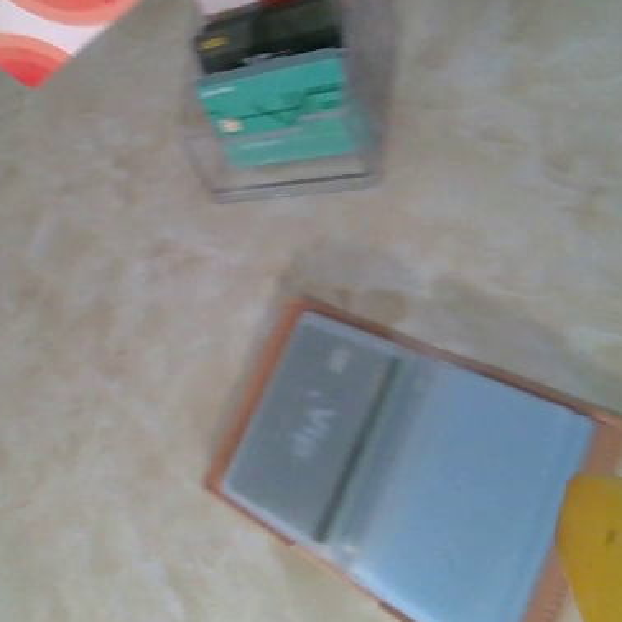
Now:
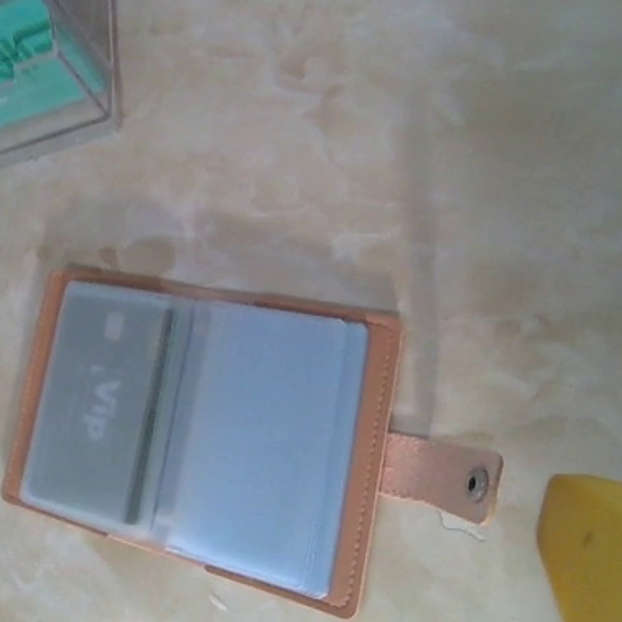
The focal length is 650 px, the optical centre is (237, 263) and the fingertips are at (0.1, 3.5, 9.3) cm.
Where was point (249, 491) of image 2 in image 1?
[440, 545]
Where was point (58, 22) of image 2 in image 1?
[347, 85]
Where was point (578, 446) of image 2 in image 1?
out of view
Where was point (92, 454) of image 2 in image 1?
[295, 469]
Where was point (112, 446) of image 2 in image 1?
[315, 467]
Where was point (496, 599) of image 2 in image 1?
out of view
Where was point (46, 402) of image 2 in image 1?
[262, 412]
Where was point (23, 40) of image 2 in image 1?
[314, 95]
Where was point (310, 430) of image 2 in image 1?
[515, 505]
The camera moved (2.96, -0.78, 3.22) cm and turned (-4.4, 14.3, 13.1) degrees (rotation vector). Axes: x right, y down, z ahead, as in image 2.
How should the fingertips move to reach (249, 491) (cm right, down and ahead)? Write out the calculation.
Match in image 1: (440, 545)
Lens distortion: small
With the camera's turn undone = (440, 545) rotated by (4.4, -14.3, -13.1) degrees = (318, 444)
Disparity in x = 318 − 249 = 69 px
Pixels from centre = 318 − 237 = 81 px
Depth = (focal length × move right − pixels from centre × move ahead) / disparity = (650 × 2.96 − 81 × 3.22) / 69 = (1924 − 260.82) / 69 = 1663.18 / 69 = 24.1 cm
Right of the camera = (x − centre x) × depth / focal length = (249 − 237) × 24.1 / 650 = 0.4 cm
Down from the camera = (y − centre y) × depth / focal length = (491 − 263) × 24.1 / 650 = 8.5 cm
From the fingertips = (right, down, depth) − fingertips = (0.4, 8.5, 24.1) − (0.1, 3.5, 9.3) = (0.3, 5.0, 14.8) cm
Is that point where the fingertips would close? no
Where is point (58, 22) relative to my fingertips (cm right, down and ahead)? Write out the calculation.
Match in image 1: (347, 85)
Lens distortion: small
With the camera's turn undone = (347, 85) rotated by (4.4, -14.3, -13.1) degrees = (136, 29)
Disparity in x = 136 − 58 = 78 px
Pixels from centre = 136 − 237 = -101 px
Depth = (focal length × move right − pixels from centre × move ahead) / disparity = (650 × 2.96 − (-101) × 3.22) / 78 = (1924 − (-325.22)) / 78 = 2249.22 / 78 = 28.8 cm
Right of the camera = (x − centre x) × depth / focal length = (58 − 237) × 28.8 / 650 = -7.9 cm
Down from the camera = (y − centre y) × depth / focal length = (22 − 263) × 28.8 / 650 = -10.7 cm
From the fingertips = (right, down, depth) − fingertips = (-7.9, -10.7, 28.8) − (0.1, 3.5, 9.3) = (-8.0, -14.2, 19.5) cm
Is that point where the fingertips would close? no
